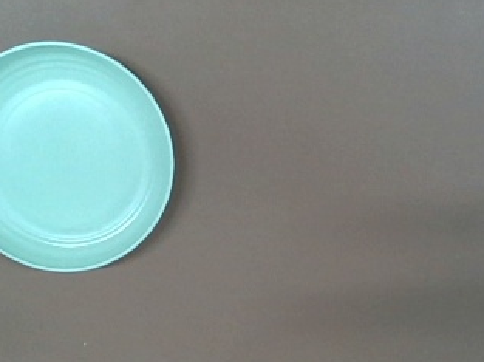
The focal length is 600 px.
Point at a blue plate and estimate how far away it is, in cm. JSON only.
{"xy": [56, 146], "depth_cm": 53.1}
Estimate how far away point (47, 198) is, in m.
0.544
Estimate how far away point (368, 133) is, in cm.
53.5
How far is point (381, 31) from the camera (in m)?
0.513
